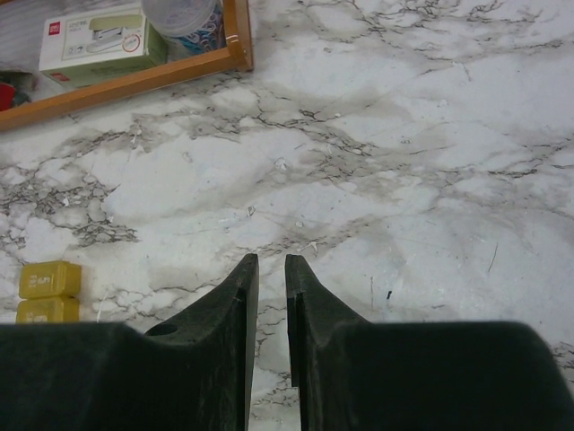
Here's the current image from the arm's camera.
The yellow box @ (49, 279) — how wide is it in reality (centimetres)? ~2.9cm
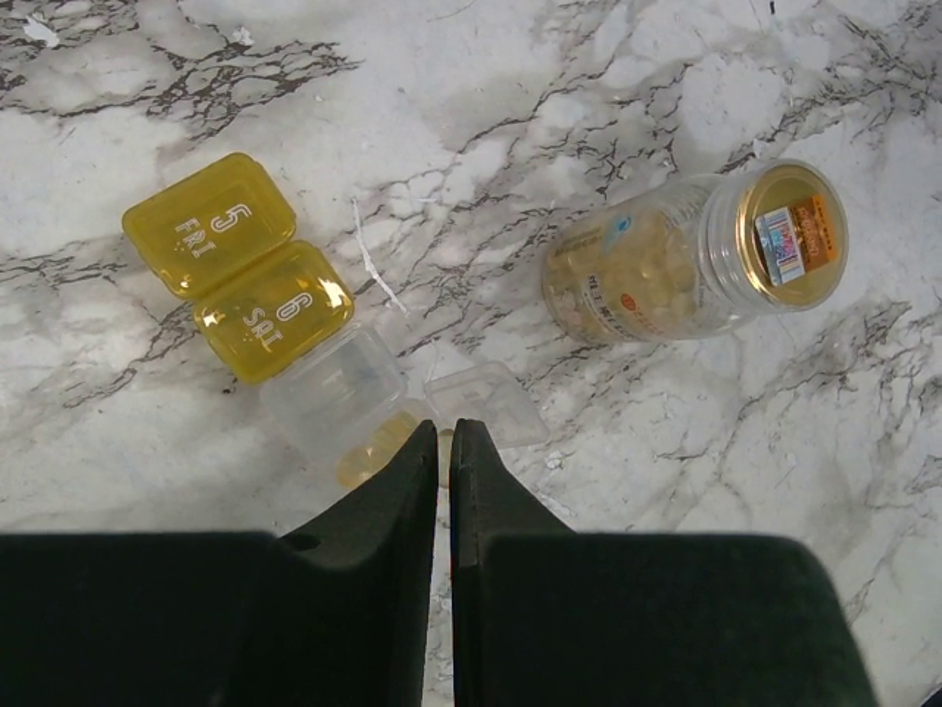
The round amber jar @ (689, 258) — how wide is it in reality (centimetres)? ~4.7cm
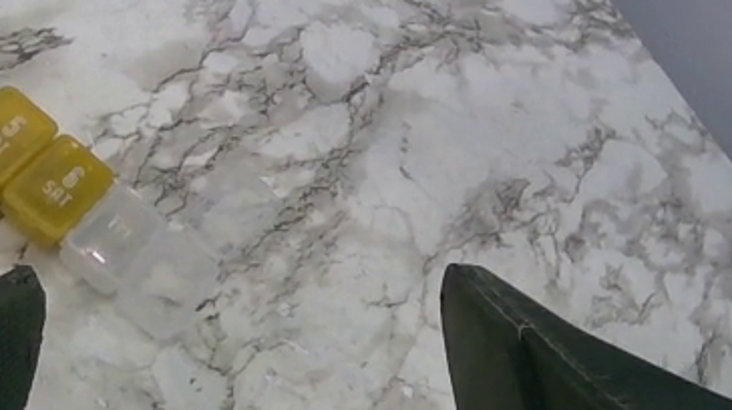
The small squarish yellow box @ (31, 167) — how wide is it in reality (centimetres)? ~2.9cm
